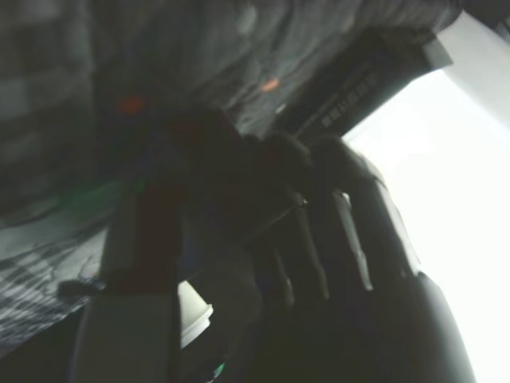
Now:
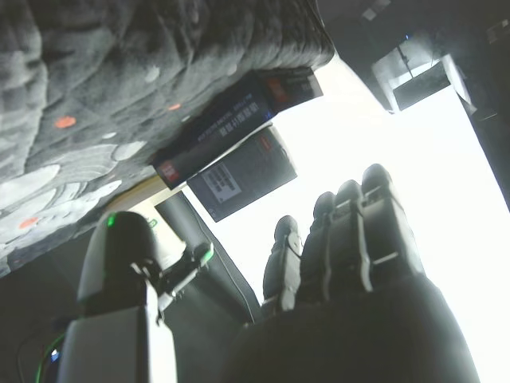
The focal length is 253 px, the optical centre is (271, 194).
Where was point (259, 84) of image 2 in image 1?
[380, 46]
